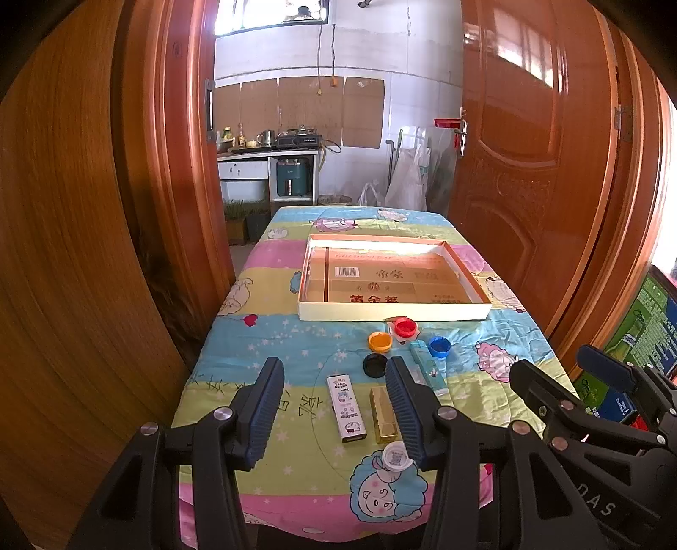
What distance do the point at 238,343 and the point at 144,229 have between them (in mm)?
195

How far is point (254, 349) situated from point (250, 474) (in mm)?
161

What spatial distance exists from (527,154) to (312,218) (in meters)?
0.730

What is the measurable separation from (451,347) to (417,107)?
2289 mm

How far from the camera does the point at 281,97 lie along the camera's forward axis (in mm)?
1697

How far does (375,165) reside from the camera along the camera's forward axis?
6.693 feet

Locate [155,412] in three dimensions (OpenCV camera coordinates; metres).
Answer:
(-0.205, 0.132, 0.220)

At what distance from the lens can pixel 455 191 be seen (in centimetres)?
111.2

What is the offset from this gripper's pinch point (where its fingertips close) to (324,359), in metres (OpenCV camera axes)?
(-0.014, 0.044, 0.184)

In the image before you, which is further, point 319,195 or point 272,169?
point 319,195

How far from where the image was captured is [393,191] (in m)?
1.651

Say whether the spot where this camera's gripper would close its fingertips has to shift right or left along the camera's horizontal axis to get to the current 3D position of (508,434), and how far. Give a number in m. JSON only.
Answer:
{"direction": "right", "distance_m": 0.056}

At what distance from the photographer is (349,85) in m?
1.648

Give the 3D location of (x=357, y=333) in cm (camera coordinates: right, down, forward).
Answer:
(3.0, 5.1, 35.3)

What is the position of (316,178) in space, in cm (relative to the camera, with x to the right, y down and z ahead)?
(-14.4, -87.0, 179.2)

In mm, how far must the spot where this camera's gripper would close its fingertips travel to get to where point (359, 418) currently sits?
143

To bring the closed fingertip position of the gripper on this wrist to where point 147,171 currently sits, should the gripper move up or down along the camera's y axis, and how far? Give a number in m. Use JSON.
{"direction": "up", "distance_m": 0.174}

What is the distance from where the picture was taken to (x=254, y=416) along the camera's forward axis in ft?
0.253

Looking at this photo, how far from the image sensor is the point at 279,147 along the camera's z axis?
5.059 feet

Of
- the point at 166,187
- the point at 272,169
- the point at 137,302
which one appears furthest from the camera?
the point at 272,169

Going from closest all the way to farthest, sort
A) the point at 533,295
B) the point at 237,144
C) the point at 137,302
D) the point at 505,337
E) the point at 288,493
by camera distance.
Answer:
the point at 288,493, the point at 137,302, the point at 505,337, the point at 533,295, the point at 237,144

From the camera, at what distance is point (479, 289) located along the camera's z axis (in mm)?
398

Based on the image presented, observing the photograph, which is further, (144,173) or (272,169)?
(272,169)

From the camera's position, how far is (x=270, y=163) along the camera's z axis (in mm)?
1611

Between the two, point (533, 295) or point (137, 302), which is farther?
point (533, 295)

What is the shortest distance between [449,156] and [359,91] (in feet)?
3.175

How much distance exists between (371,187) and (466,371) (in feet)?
4.561
